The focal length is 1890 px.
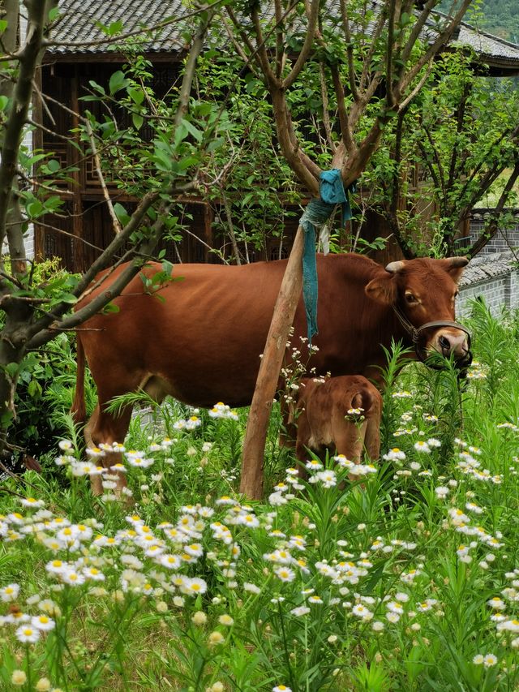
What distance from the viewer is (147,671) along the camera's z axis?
6012 millimetres

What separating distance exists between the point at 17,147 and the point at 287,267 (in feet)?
17.0

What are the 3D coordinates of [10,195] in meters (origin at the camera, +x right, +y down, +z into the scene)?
(-0.67, -0.41, 5.13)

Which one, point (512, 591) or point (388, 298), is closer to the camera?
point (512, 591)

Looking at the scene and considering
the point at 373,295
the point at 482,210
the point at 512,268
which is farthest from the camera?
the point at 482,210

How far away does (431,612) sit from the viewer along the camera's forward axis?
5.82m

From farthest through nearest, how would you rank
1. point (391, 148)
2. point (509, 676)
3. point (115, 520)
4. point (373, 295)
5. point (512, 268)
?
point (512, 268) → point (391, 148) → point (373, 295) → point (115, 520) → point (509, 676)

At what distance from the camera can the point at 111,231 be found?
1668 inches

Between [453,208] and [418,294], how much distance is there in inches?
428

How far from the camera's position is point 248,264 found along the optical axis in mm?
11602

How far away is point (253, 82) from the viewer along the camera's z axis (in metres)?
9.77

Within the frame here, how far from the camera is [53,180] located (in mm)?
6090

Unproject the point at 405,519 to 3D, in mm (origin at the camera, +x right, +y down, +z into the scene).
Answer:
(530, 632, 6895)

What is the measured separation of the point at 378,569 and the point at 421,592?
1.75ft

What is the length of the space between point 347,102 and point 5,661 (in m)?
13.4

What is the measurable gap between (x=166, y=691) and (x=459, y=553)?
100cm

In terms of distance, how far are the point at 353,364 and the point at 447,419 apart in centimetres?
141

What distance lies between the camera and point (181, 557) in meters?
4.91

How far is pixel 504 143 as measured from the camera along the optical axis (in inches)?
806

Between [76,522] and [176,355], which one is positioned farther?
[176,355]

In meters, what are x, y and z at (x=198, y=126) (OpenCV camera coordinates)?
(-0.37, -1.31, 11.32)

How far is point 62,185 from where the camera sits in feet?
135

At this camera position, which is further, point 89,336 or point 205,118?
point 89,336
